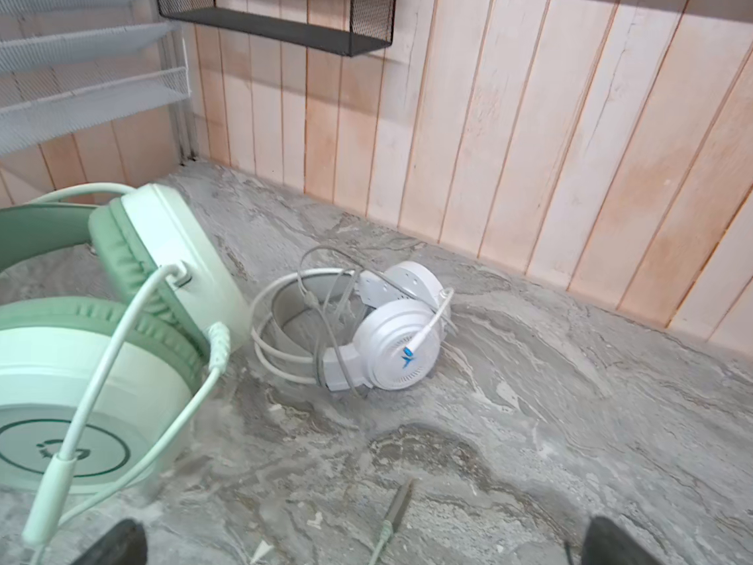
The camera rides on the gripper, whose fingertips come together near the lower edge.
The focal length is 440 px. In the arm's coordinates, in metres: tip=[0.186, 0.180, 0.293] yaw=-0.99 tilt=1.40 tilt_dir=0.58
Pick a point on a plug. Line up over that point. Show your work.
Plug: at (399, 504)
Where the gripper would land: below the image
Error right in the image ≈ 0.048 m
Error up in the image ≈ 0.160 m
Image right, in the arm's axes = (cos(yaw), sin(yaw)) = (cos(-0.99), sin(-0.99)) = (0.549, -0.836)
Image up, in the arm's axes = (-sin(yaw), cos(yaw)) = (0.836, 0.549)
Move = error right × image right + error up × image up = 0.048 × (0.549, -0.836) + 0.160 × (0.836, 0.549) = (0.160, 0.048) m
Target = tip + move = (0.186, 0.180) + (0.160, 0.048) = (0.346, 0.228) m
Length of the move = √(0.160² + 0.048²) = 0.167 m
Lined up already (within 0.02 m)? 0.167 ≥ 0.02, so no
